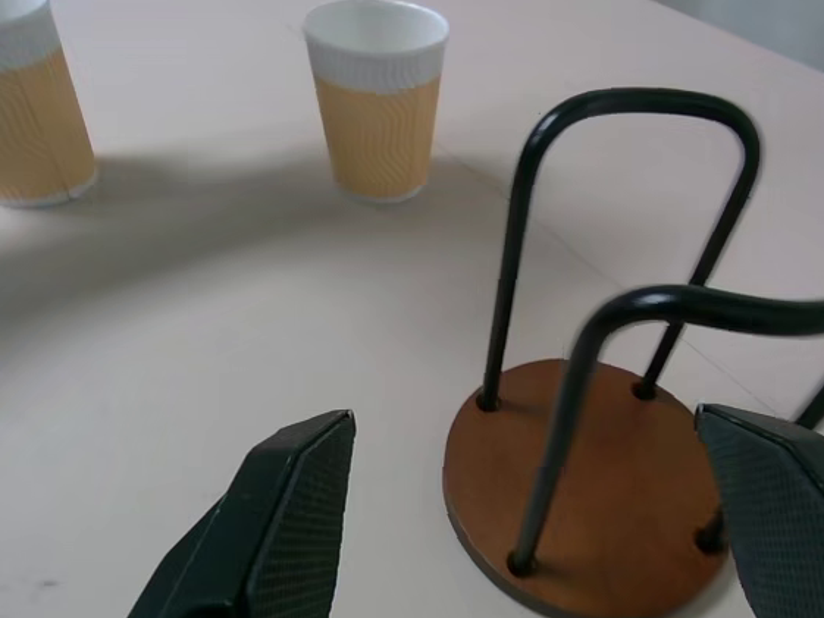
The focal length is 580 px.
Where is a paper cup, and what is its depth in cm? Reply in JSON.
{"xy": [392, 33], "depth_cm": 31.8}
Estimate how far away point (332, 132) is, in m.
0.306
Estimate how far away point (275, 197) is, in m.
0.319
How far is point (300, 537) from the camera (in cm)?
7.3
